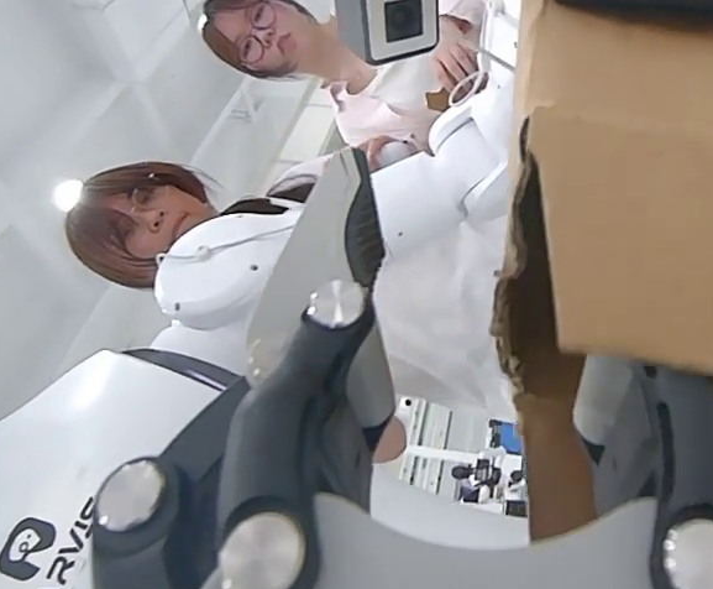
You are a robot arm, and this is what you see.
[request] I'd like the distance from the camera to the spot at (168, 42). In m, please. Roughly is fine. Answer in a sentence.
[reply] The spot at (168, 42) lies at roughly 4.71 metres from the camera.
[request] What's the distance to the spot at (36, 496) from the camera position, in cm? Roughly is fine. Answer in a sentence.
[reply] The distance between the lens and the spot at (36, 496) is 44 centimetres.
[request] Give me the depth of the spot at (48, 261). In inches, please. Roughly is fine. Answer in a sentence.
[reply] The spot at (48, 261) has a depth from the camera of 179 inches.
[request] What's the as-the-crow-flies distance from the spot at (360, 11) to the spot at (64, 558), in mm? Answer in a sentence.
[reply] The real-world distance between the spot at (360, 11) and the spot at (64, 558) is approximately 358 millimetres.
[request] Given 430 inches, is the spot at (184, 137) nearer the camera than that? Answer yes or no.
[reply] Yes
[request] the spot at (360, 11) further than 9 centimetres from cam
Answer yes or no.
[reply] Yes
